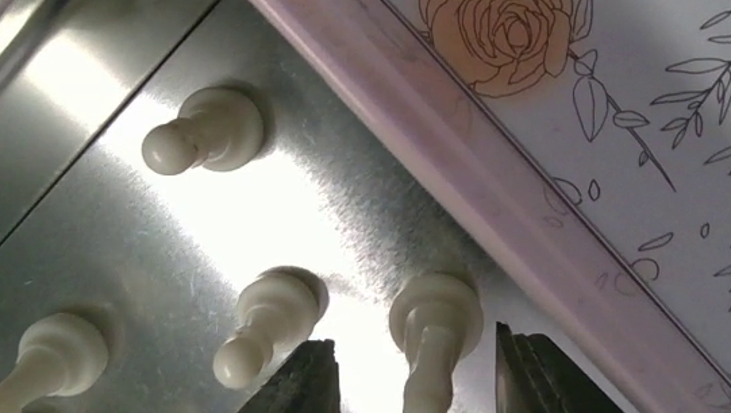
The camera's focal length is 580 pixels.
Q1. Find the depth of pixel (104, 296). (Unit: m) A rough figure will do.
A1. 0.13 meters.

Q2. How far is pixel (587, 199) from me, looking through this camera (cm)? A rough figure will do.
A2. 11 centimeters.

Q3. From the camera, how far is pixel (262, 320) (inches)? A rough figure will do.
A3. 4 inches.

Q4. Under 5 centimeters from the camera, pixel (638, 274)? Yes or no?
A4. No.

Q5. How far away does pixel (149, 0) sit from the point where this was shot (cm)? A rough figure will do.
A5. 11 centimeters.

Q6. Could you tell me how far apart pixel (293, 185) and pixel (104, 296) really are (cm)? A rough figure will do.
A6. 5 centimeters.

